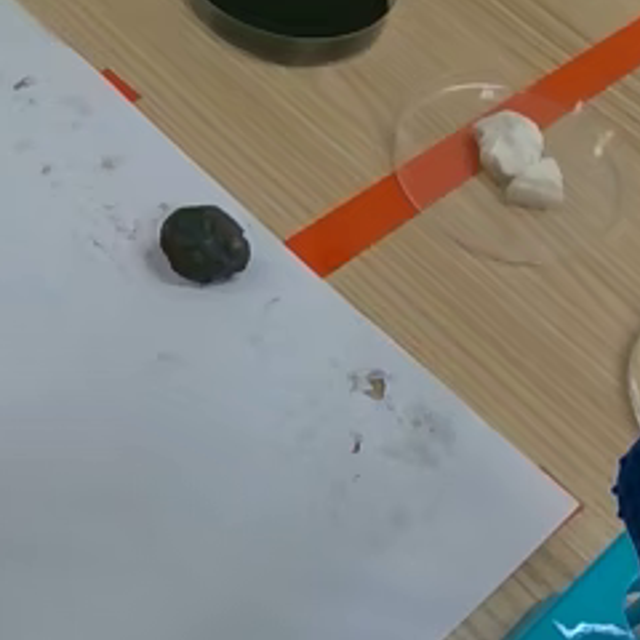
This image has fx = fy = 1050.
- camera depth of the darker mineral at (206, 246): 34.1 cm
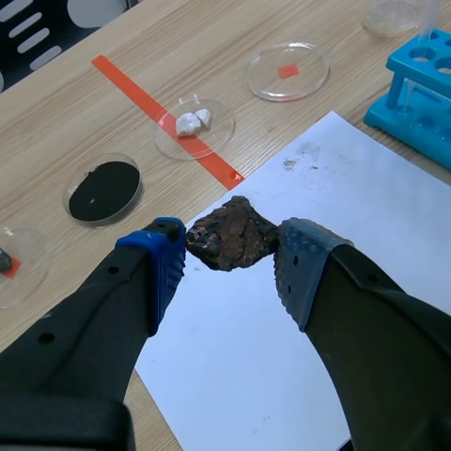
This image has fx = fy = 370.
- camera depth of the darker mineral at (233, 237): 14.4 cm
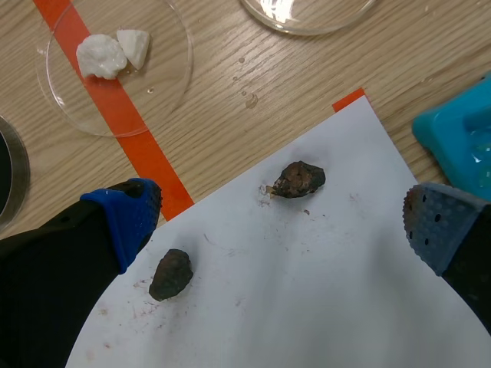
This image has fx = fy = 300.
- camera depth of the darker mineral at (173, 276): 16.2 cm
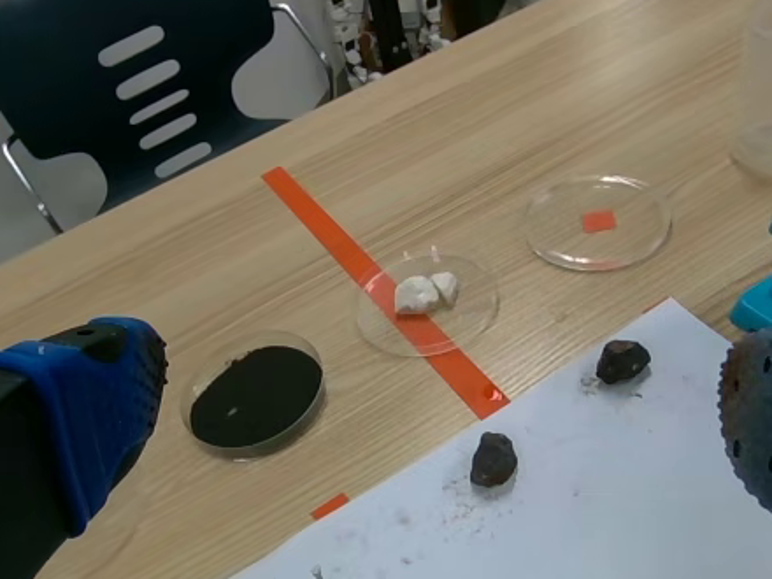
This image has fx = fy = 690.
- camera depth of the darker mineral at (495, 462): 33.1 cm
